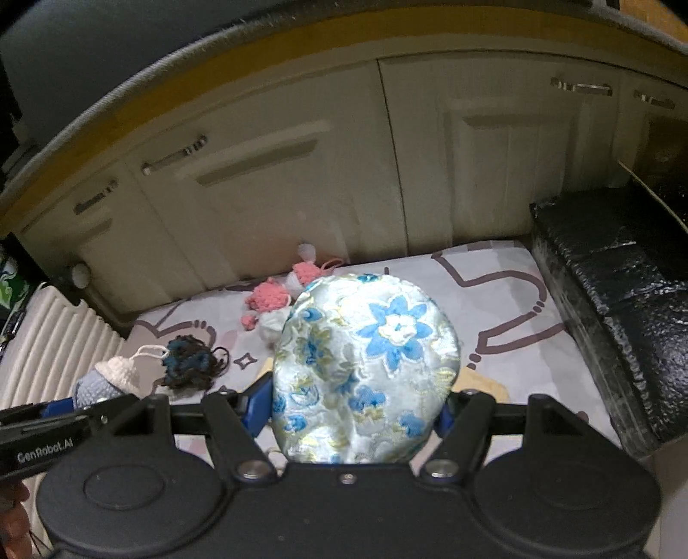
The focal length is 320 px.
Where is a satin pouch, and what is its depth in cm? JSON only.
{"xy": [366, 366], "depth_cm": 10.6}
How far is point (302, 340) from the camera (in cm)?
12.0
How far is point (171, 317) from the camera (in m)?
0.499
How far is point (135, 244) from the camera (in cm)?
43.4
